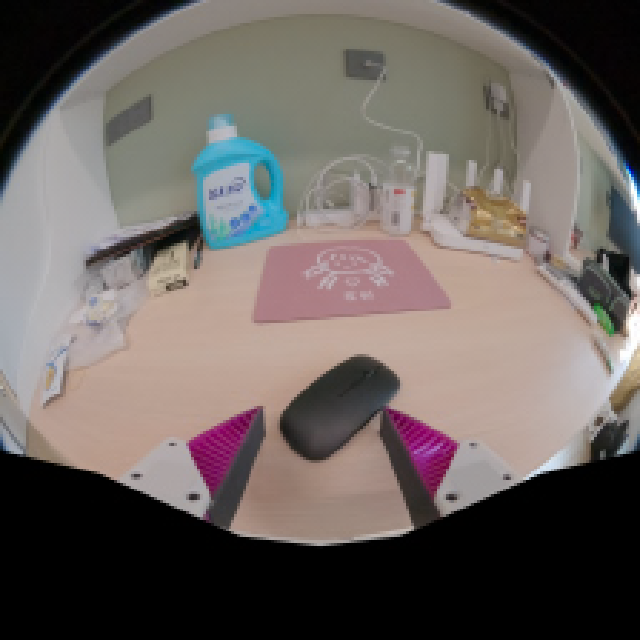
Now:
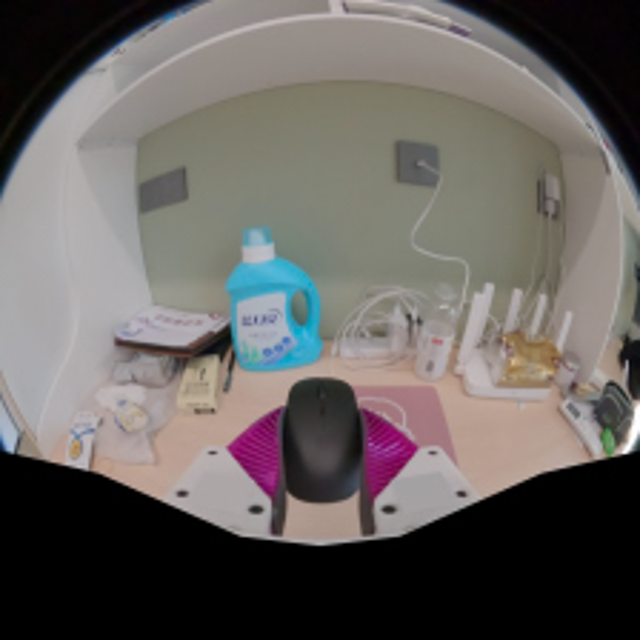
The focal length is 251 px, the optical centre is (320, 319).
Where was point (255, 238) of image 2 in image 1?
[219, 123]
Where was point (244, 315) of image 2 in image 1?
[210, 189]
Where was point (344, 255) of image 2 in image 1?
[301, 135]
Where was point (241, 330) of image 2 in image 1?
[208, 204]
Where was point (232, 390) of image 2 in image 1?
[202, 266]
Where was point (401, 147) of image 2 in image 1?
[349, 53]
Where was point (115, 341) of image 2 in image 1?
[86, 262]
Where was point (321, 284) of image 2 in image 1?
[281, 163]
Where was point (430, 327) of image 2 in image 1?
[390, 181]
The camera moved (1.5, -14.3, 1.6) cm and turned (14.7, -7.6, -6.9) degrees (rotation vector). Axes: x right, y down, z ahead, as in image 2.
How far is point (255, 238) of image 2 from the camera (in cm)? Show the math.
Same point in image 1: (219, 123)
Lens distortion: too large to triangulate
Estimated depth ~ 40.1 cm
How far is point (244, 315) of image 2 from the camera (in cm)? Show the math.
Same point in image 1: (210, 189)
Lens distortion: too large to triangulate
Estimated depth ~ 43.9 cm
